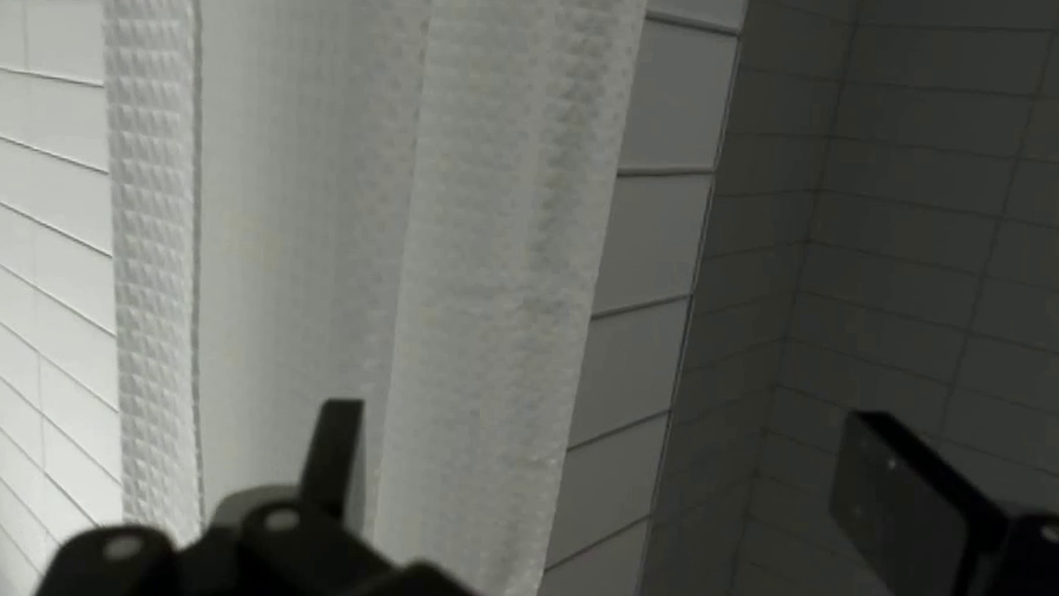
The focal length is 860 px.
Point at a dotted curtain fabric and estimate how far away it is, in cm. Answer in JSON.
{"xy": [372, 66], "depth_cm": 29.6}
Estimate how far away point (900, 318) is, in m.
1.15
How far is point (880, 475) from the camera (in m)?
0.15
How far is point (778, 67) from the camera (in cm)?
105.1
